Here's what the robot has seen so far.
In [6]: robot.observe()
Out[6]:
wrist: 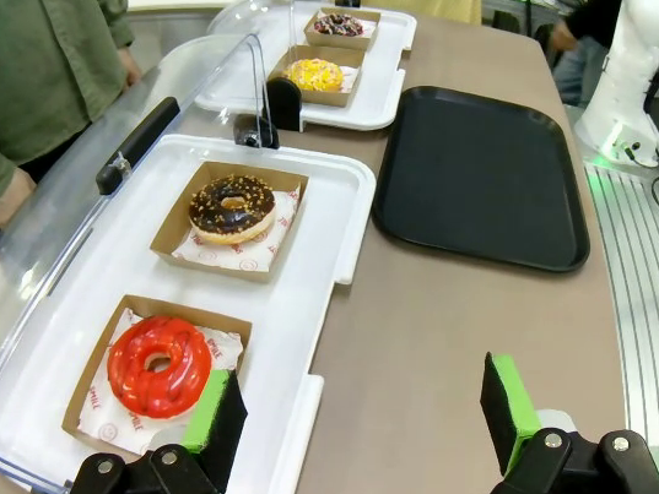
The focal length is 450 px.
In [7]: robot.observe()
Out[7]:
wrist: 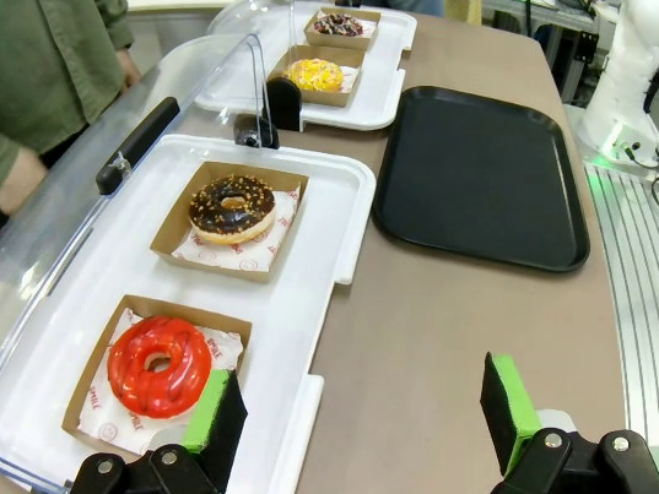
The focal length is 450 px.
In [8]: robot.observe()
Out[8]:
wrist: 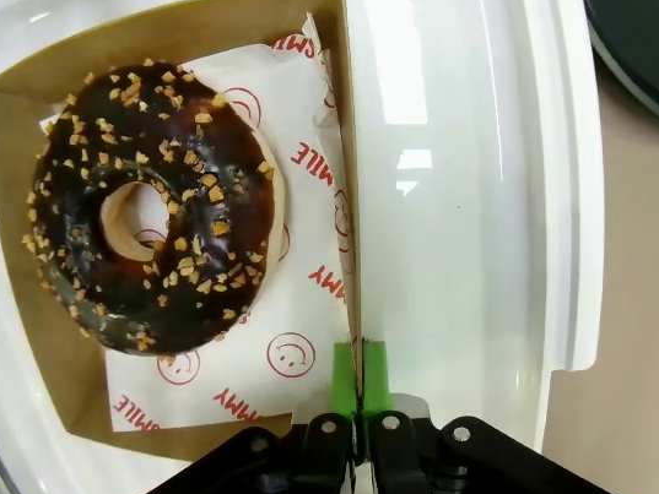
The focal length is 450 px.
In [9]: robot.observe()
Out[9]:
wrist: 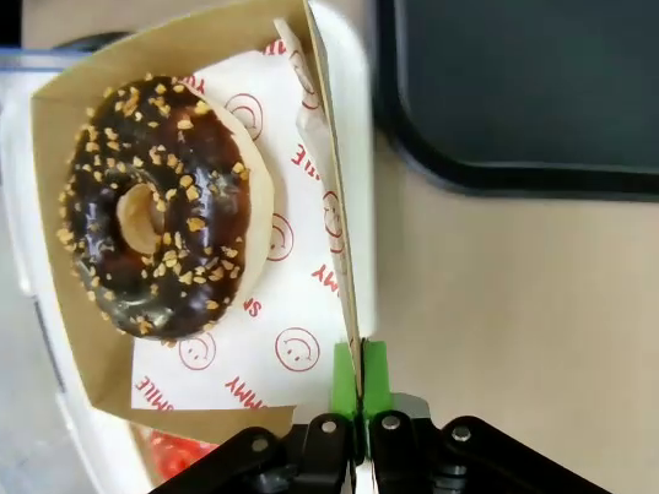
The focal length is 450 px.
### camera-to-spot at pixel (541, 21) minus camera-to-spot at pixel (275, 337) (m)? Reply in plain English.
The spot at pixel (541, 21) sits deeper in the scene than the spot at pixel (275, 337), by 0.026m.

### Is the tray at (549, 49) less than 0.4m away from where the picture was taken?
yes

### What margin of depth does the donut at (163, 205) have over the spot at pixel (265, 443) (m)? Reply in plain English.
The depth gap between the spot at pixel (265, 443) and the farther donut at (163, 205) is 0.034m.

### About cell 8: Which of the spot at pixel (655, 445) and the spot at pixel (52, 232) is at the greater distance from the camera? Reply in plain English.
Between the spot at pixel (655, 445) and the spot at pixel (52, 232), the one lying at greater depth is the spot at pixel (655, 445).

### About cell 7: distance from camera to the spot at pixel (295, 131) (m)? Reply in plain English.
Looking through the camera, the spot at pixel (295, 131) is about 0.607m away.

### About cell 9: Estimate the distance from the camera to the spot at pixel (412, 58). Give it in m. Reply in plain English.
The distance between the lens and the spot at pixel (412, 58) is 0.214m.

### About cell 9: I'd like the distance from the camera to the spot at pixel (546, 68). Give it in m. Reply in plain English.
The scene depth at the spot at pixel (546, 68) is 0.195m.

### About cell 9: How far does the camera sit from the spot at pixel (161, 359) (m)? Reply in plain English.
The z-distance from the camera to the spot at pixel (161, 359) is 0.176m.

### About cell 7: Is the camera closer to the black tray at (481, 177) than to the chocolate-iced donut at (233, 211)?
no

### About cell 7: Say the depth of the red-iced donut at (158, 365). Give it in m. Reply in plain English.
The red-iced donut at (158, 365) has a depth from the camera of 0.344m.

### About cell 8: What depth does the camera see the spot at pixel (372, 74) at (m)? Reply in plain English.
The spot at pixel (372, 74) is at a depth of 0.134m.

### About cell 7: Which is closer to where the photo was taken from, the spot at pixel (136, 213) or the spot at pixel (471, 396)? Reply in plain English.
When the spot at pixel (136, 213) and the spot at pixel (471, 396) are compared by distance to the camera, the closer is the spot at pixel (471, 396).

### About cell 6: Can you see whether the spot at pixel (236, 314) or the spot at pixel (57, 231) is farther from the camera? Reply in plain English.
Between the spot at pixel (236, 314) and the spot at pixel (57, 231), the more distant from the lens is the spot at pixel (236, 314).

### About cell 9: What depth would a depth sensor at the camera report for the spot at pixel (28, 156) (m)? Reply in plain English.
The spot at pixel (28, 156) is at a depth of 0.311m.

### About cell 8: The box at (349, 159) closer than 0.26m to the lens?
yes

